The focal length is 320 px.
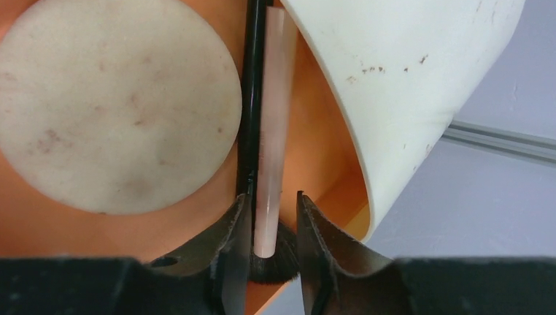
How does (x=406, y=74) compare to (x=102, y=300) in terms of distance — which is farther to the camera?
(x=406, y=74)

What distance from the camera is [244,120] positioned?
5.97 inches

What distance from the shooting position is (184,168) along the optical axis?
0.461 feet

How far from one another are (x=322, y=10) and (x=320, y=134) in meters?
0.11

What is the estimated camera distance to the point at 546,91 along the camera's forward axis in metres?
0.43

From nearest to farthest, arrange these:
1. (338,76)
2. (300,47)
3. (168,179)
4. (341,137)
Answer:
1. (338,76)
2. (168,179)
3. (300,47)
4. (341,137)

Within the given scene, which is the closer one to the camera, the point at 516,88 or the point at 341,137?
the point at 341,137

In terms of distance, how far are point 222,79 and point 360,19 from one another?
2.50 inches

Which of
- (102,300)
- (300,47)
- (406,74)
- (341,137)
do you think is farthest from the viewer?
(341,137)

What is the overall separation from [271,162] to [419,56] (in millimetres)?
79

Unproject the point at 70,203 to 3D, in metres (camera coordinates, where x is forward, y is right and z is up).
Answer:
(0.118, -0.079, -0.017)

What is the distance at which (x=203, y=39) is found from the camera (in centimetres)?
12.6

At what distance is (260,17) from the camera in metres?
0.14

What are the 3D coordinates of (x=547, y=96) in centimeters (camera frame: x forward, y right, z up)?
(43.4, 37.2, 8.3)

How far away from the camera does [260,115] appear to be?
0.15 meters

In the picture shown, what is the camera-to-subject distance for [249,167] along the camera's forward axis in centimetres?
16.2

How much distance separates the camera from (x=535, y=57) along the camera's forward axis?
0.41 m

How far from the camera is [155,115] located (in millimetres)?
125

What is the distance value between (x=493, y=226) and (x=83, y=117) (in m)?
0.52

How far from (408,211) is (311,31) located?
1.640 ft

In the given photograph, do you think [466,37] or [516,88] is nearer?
[466,37]

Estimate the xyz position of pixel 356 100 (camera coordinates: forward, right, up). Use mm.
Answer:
(101, 25, 18)

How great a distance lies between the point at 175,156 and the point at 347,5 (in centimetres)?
8.9
